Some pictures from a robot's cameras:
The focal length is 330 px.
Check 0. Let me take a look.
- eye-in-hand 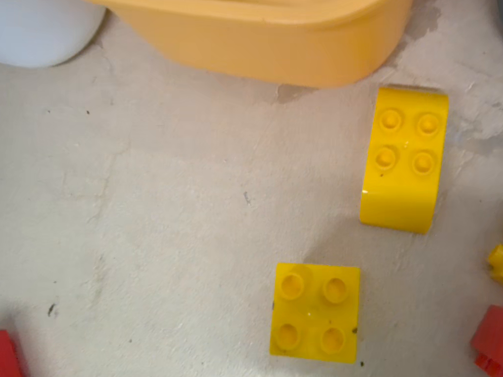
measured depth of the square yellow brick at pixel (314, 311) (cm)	12
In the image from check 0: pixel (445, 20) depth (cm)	16
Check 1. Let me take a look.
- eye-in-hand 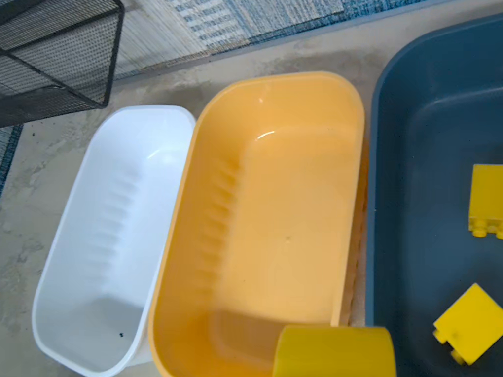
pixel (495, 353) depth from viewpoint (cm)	19
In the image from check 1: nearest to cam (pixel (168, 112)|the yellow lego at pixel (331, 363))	yellow lego at pixel (331, 363)
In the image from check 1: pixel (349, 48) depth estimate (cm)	35
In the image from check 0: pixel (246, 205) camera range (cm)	18
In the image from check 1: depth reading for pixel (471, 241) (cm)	22
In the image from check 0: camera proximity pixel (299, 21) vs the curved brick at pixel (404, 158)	pixel (299, 21)
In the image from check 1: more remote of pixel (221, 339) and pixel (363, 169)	pixel (221, 339)
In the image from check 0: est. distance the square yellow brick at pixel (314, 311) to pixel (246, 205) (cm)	7
